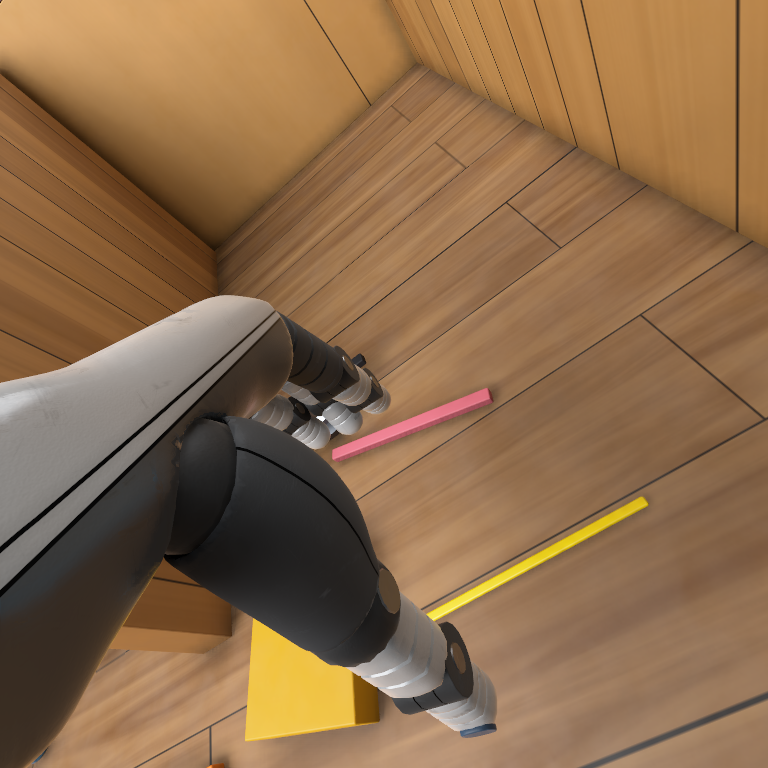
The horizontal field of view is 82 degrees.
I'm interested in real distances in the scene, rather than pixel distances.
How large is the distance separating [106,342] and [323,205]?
48.9 cm

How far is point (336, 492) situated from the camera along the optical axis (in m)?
0.11

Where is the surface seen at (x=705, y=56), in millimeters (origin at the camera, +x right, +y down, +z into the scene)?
(217, -221, 297)

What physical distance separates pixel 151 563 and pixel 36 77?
43.71 inches

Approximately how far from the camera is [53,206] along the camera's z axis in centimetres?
67.7

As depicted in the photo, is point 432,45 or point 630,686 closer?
point 630,686

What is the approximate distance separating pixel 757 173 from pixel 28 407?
0.45m

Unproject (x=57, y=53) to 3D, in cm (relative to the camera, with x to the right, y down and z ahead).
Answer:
(-59.0, -59.7, 79.4)

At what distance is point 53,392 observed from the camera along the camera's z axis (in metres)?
0.08

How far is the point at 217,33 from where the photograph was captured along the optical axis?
837mm

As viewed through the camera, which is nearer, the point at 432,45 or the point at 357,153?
the point at 432,45

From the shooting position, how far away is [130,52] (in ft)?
2.69

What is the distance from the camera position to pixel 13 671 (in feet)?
0.20

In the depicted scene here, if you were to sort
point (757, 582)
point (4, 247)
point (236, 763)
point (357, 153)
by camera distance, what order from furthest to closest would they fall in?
point (357, 153) > point (4, 247) > point (236, 763) > point (757, 582)

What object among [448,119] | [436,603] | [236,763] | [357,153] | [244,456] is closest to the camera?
[244,456]

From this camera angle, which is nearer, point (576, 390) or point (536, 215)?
point (576, 390)

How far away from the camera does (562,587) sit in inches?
13.04

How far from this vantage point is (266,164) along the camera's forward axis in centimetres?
101.4

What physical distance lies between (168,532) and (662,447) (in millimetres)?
359

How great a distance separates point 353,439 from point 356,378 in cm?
30.7

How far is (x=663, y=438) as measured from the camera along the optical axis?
13.42 inches

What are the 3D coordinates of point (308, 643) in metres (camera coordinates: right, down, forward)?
(-0.020, 0.069, 0.118)

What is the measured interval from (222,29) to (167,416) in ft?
3.41
